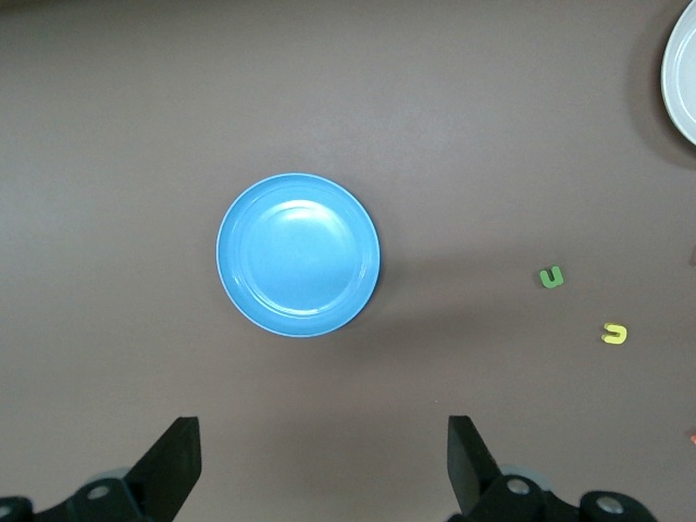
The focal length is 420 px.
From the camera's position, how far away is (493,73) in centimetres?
47.1

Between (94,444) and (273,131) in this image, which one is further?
(94,444)

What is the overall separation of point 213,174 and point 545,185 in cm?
39.8

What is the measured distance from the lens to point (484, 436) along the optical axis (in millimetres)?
548

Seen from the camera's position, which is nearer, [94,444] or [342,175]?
[342,175]

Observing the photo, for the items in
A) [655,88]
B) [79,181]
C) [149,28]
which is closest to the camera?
[655,88]

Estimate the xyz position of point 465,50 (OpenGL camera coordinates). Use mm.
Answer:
(129, 241, -470)

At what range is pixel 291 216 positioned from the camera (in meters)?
0.516

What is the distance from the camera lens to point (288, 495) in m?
0.591

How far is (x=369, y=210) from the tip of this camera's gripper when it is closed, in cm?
37.1

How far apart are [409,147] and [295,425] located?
1.285 feet

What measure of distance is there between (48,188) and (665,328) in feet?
2.601

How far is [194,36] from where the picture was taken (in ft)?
1.622

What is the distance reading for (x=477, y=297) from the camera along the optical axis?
517 millimetres

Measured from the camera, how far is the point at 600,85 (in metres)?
0.463

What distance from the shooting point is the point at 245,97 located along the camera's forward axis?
501 millimetres

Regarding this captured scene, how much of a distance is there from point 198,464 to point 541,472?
54.0 cm

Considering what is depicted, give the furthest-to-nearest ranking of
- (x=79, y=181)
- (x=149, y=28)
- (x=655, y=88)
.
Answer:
(x=79, y=181) → (x=149, y=28) → (x=655, y=88)

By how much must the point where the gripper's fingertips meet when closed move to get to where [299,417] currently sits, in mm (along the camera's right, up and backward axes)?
(-60, -142, -404)

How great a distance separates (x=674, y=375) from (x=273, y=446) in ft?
1.708

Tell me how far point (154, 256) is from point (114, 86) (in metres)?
0.213

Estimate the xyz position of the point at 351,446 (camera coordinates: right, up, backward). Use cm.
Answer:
(0.1, -24.4, -56.8)

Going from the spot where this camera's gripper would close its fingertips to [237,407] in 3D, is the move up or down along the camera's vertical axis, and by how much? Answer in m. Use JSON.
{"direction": "down", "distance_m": 0.131}

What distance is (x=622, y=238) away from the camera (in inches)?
19.26

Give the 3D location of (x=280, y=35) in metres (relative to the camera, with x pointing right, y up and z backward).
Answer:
(-0.083, 0.267, -0.485)

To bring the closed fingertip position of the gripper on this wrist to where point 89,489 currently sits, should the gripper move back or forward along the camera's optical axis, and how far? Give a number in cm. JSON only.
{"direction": "back", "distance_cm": 6.2}

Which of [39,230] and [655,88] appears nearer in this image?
[655,88]
